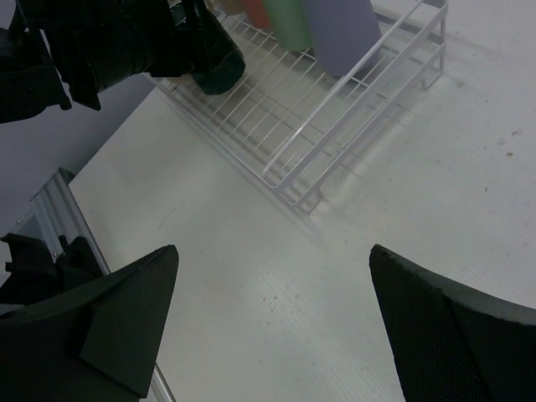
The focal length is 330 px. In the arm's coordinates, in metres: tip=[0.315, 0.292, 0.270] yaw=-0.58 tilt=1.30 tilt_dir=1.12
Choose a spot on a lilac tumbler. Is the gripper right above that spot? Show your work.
Lilac tumbler: at (339, 25)
Going straight down, the gripper lands at: (365, 302)
Error right in the image ~ 0.022 m, ignoring height (the point only appears left of the landing spot because of the viewpoint)
Error up in the image ~ 0.277 m
Image right, in the arm's axes = (cos(yaw), sin(yaw)) = (cos(-0.58), sin(-0.58)) = (0.836, -0.548)
Image up, in the arm's axes = (-sin(yaw), cos(yaw)) = (0.548, 0.836)
Move = error right * image right + error up * image up = 0.022 * (0.836, -0.548) + 0.277 * (0.548, 0.836) = (0.170, 0.220) m
Target = tip + move = (0.315, 0.292) + (0.170, 0.220) = (0.485, 0.512) m
Length of the move = sqrt(0.170**2 + 0.220**2) = 0.278 m
Lined up (within 0.02 m)? 0.278 >= 0.02, so no
